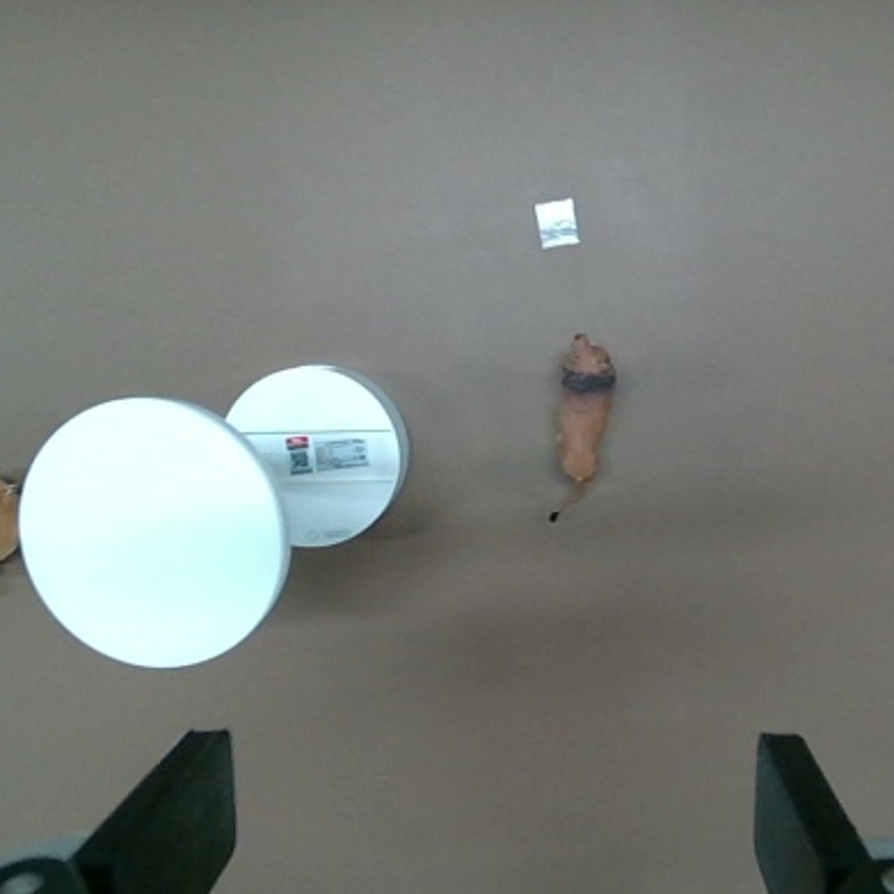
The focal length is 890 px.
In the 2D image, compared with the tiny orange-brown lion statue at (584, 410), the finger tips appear lower.
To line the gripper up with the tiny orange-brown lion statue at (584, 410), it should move 3cm right and 3cm up.
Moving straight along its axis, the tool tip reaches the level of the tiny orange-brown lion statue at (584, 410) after 39cm.
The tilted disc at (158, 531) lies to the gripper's left.
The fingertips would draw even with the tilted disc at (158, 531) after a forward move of 21cm.
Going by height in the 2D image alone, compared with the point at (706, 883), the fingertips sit higher.
